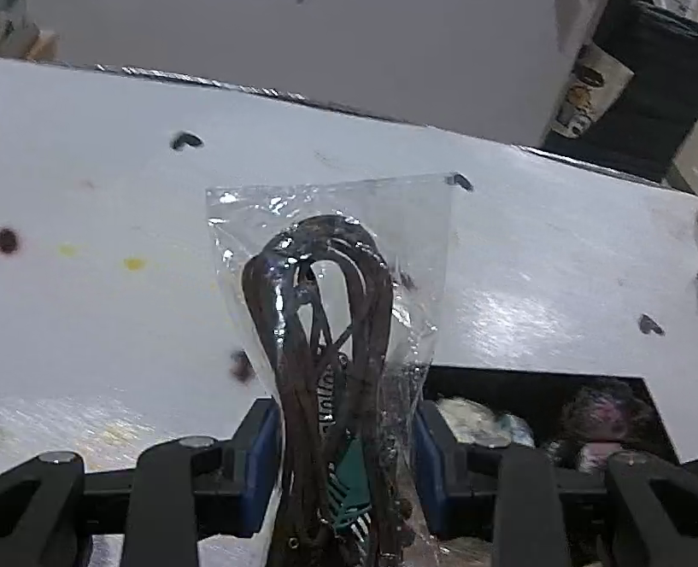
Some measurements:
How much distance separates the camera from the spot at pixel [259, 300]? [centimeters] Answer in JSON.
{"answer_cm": 16.5}
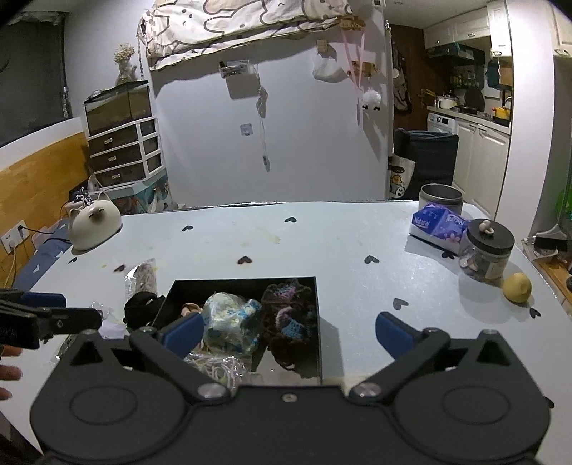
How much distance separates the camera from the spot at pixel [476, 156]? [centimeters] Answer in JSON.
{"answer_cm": 179.2}
